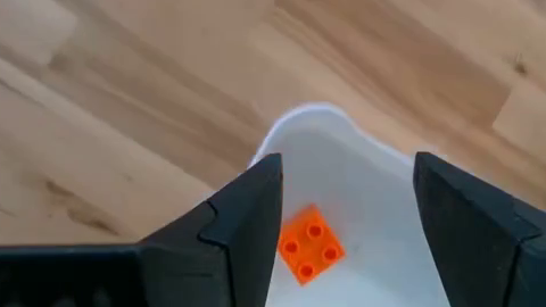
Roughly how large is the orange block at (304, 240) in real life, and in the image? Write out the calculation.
Physical size ≈ 3.5 cm
Endpoints: (290, 219), (325, 271)
Size in the image = √((325 − 290)² + (271 − 219)²) = 63 px
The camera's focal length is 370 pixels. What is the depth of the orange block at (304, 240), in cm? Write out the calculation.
Distance = focal length × physical size ÷ size in the image = 370 × 3.5 ÷ 63 = 20.6 cm
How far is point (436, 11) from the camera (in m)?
0.252
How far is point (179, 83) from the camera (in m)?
0.225
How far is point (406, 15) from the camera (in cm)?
24.9
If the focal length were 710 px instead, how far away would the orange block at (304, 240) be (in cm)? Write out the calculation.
Distance = focal length × physical size ÷ size in the image = 710 × 3.5 ÷ 63 = 39.4 cm
